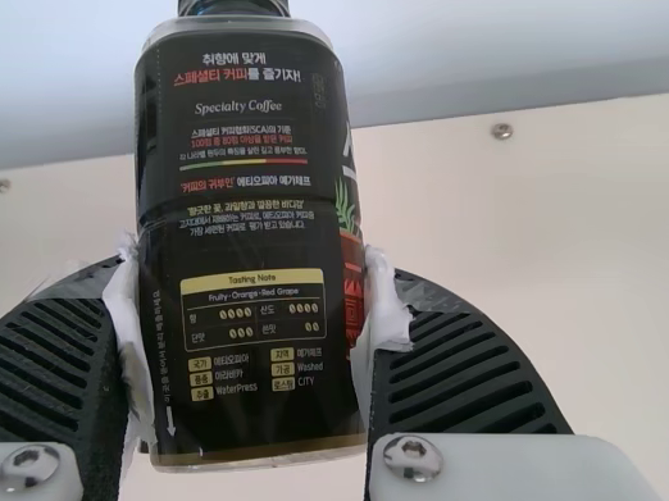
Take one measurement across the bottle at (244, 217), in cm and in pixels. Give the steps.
True span ≈ 5.0 cm
Endpoints: (138, 221), (359, 214)
Apparent span = sqrt((359 - 138)^2 + (221 - 214)^2) = 221 px
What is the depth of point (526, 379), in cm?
8.0
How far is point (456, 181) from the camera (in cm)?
36.1
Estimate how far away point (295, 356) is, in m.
0.102
